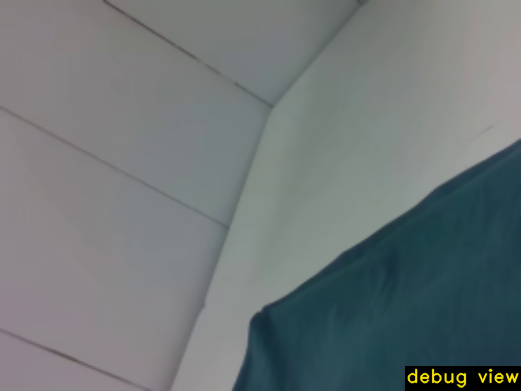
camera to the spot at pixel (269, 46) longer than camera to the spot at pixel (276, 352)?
yes

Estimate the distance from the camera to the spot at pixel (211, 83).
about 1273 millimetres

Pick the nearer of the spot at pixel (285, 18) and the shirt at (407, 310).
the shirt at (407, 310)

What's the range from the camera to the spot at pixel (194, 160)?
about 1173 millimetres

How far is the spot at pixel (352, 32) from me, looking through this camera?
about 1031 millimetres

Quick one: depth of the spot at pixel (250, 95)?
about 1329 millimetres

